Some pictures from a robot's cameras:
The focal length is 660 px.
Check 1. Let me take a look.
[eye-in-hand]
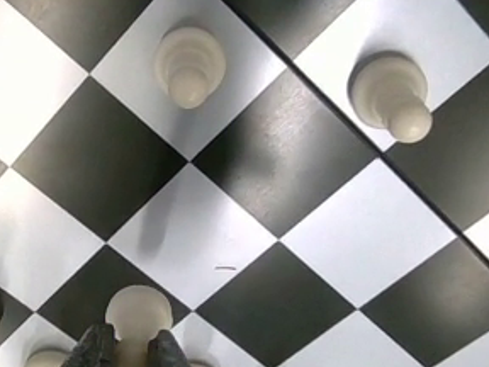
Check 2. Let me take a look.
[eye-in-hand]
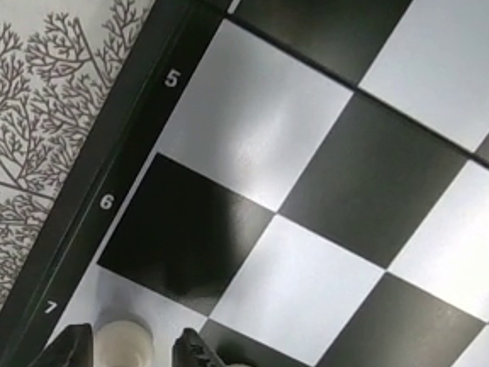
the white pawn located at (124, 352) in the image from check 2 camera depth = 6 in
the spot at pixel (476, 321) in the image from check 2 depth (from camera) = 7 in
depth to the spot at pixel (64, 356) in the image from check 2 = 5 in
